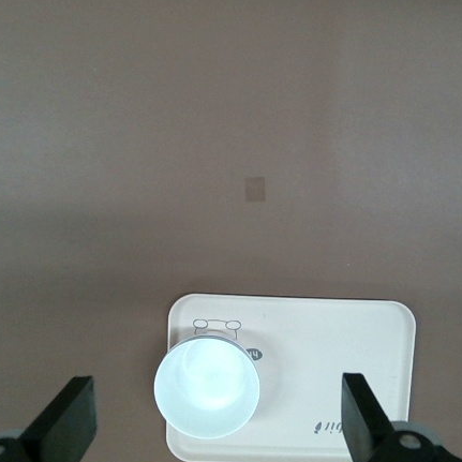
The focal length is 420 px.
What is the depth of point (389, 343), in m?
0.521
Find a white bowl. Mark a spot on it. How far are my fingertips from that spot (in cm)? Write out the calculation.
Where the fingertips would meet: at (220, 382), depth ≈ 16.4 cm
White bowl: at (206, 378), depth ≈ 50.6 cm
Forward = object depth − fingertip depth = 50.6 − 16.4 = 34.2 cm
Right of the fingertips ≈ -3.9 cm
Down from the fingertips ≈ 12.5 cm
Distance = √(forward² + right² + down²) = √(34.2² + (-3.9)² + 12.5²) = 36.6 cm
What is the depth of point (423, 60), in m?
0.491
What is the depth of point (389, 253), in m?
0.512
